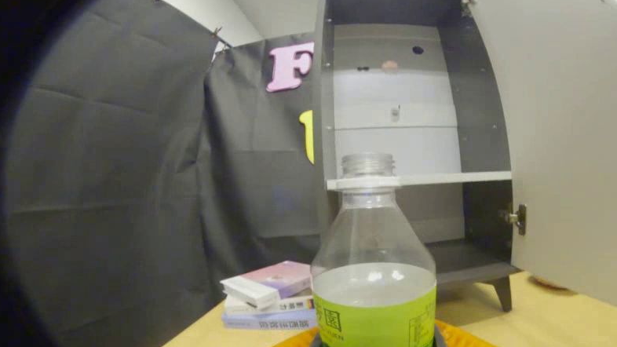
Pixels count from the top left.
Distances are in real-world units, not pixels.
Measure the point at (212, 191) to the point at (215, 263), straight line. They're about 33.8 centimetres apart.
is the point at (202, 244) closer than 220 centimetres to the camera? Yep.
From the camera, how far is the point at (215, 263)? Roughly 95.1 centimetres.
